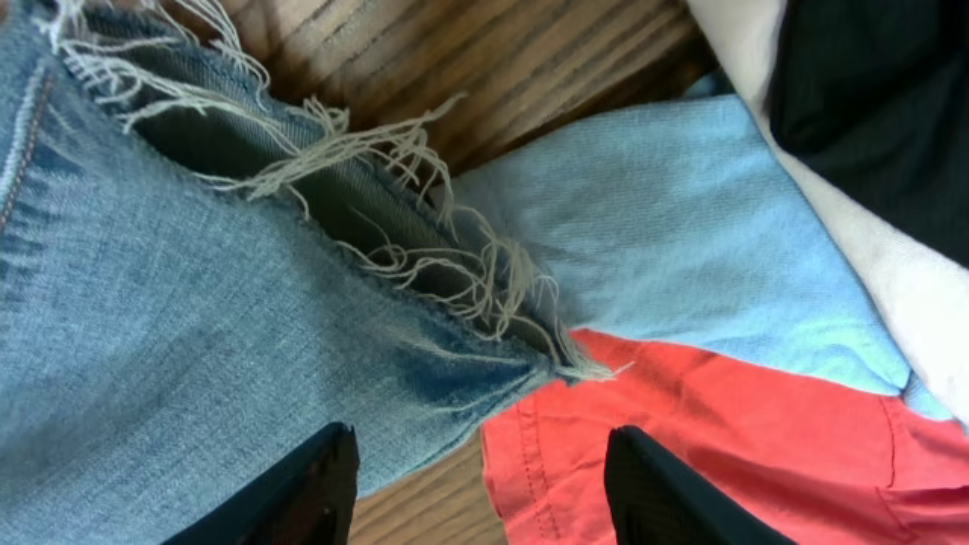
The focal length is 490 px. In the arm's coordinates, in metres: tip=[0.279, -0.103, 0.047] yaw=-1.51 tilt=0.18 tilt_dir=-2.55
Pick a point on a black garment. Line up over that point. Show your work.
Black garment: pixel (869, 85)
Where the gripper would land: (467, 332)
Offset right in the image ≈ 0.073 m
Offset up in the image ≈ 0.061 m
Image right, in the arm's axes = (cos(yaw), sin(yaw)) = (cos(-1.51), sin(-1.51)) = (0.061, -0.998)
Image up, in the arm's axes = (-sin(yaw), cos(yaw)) = (0.998, 0.061)
Move = offset right * image right + offset up * image up = 0.073 * (0.061, -0.998) + 0.061 * (0.998, 0.061) = (0.065, -0.069) m
Target = tip + move = (0.279, -0.103) + (0.065, -0.069) = (0.344, -0.172) m
Length of the move = sqrt(0.065^2 + (-0.069)^2) = 0.095 m
Lined up before the move (within 0.02 m)? 0.095 >= 0.02, so no
